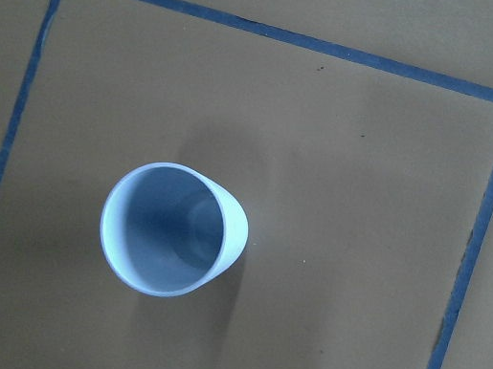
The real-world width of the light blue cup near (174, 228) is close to 8.0 centimeters.
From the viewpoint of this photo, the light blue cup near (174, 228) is 34.6 centimeters away.
